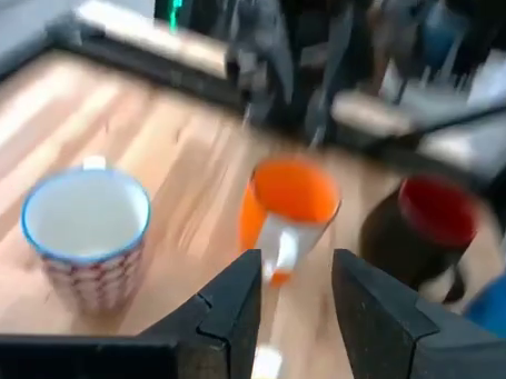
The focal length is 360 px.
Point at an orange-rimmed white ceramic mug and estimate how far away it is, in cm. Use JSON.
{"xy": [293, 198], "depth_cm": 36.2}
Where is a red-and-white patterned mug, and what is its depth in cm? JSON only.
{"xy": [87, 205], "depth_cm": 27.4}
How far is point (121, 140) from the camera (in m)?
0.452
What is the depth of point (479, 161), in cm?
63.1
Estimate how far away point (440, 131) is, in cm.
51.9
